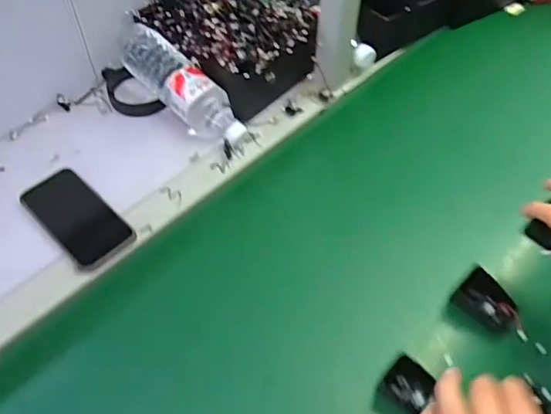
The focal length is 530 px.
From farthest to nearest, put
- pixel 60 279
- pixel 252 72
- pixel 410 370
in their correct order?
pixel 252 72 > pixel 60 279 > pixel 410 370

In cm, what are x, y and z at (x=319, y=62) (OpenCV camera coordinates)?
(6.5, -21.1, 76.6)

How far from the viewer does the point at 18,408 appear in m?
0.629

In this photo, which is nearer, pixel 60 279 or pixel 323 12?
pixel 60 279

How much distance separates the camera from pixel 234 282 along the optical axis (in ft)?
2.417

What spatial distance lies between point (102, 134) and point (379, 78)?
1.453ft

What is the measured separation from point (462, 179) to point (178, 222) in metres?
0.474

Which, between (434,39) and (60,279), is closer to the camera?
(60,279)

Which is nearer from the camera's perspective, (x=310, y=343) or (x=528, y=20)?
(x=310, y=343)

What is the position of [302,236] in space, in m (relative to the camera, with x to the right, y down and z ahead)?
(0.041, 0.045, 0.803)

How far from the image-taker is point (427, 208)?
2.821ft

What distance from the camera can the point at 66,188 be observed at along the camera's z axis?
67.9 centimetres

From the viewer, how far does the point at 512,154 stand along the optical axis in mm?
856

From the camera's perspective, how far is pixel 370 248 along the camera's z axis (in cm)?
83.8

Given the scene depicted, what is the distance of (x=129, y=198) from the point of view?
0.674 metres

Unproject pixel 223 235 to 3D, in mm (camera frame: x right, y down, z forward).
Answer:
(-72, 40, 732)

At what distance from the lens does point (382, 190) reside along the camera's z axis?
0.853 metres

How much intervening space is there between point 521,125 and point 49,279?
737 millimetres

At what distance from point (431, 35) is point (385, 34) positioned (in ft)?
0.366

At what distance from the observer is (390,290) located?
83.5 cm

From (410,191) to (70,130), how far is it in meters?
0.534

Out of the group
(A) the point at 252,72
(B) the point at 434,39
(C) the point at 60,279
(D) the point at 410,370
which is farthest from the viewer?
(B) the point at 434,39

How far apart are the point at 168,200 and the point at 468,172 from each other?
0.492 meters
